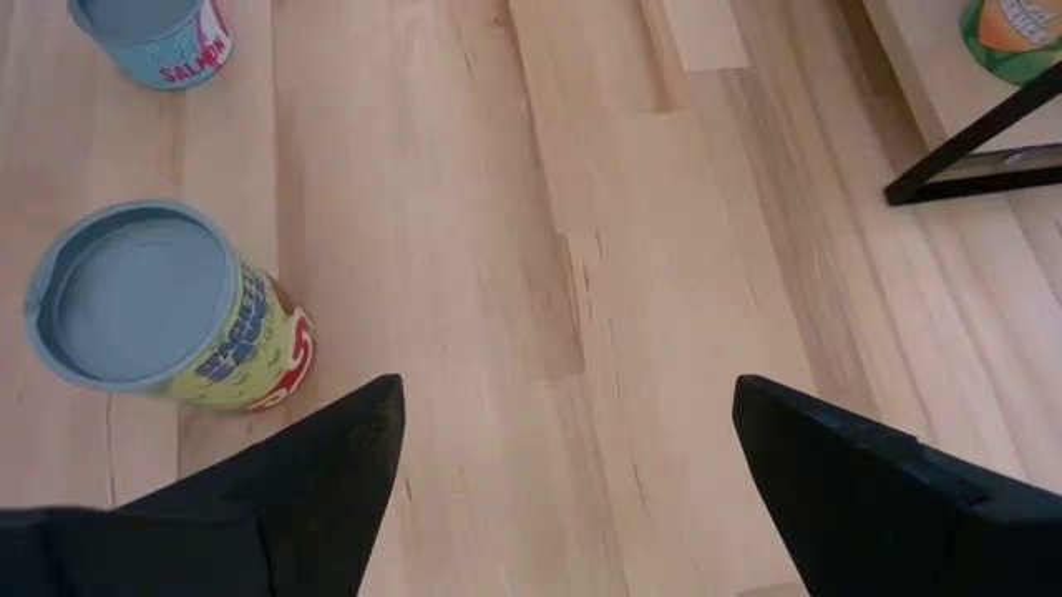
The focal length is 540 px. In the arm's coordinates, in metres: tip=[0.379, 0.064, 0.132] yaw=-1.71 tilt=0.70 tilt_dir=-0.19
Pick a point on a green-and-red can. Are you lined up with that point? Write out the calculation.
Green-and-red can: pixel (158, 324)
Going straight down, the gripper lands at: (539, 448)
Gap right in the picture ≈ -0.128 m
Gap up in the picture ≈ 0.032 m
Picture right, in the arm's axes = (cos(yaw), sin(yaw)) = (cos(-1.71), sin(-1.71)) = (-0.139, -0.990)
Picture up, in the arm's axes = (-sin(yaw), cos(yaw)) = (0.990, -0.139)
Move = gap right × picture right + gap up × picture up = -0.128 × (-0.139, -0.990) + 0.032 × (0.990, -0.139) = (0.049, 0.122) m
New position = tip + move = (0.379, 0.064) + (0.049, 0.122) = (0.428, 0.186) m
Length of the move = √(0.049² + 0.122²) = 0.131 m
Lined up (within 0.02 m)? 0.131 ≥ 0.02, so no
